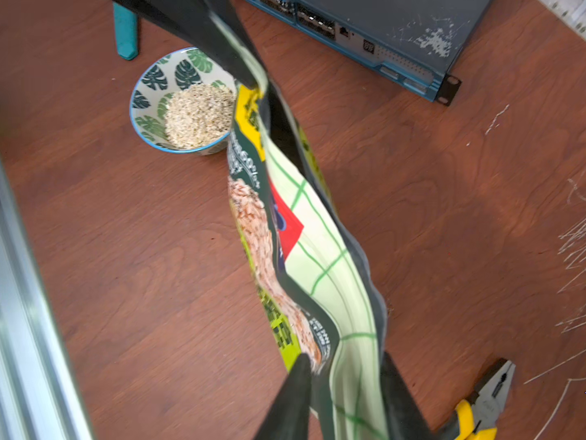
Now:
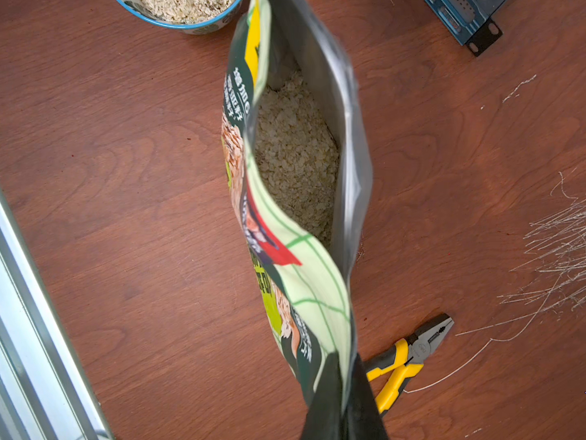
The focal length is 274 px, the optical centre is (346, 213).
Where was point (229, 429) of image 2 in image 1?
out of view
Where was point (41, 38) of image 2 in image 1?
[96, 190]
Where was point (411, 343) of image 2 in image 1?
[473, 402]
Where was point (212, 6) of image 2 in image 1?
[221, 129]
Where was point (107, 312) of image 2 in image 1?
[145, 432]
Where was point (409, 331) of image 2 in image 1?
[468, 389]
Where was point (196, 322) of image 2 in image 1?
[234, 425]
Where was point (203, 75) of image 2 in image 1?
[220, 184]
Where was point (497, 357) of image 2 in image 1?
out of view
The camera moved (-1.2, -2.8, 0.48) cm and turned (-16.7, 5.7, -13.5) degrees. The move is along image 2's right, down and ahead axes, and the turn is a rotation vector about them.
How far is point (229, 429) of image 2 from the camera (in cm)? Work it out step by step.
In image 1: out of view, so can't triangulate
Depth by eye ~ 27.9 cm
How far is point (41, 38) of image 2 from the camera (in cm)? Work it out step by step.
In image 1: (96, 190)
Lens distortion: small, but non-square pixels can throw off triangulation
Depth by eye ~ 25.1 cm
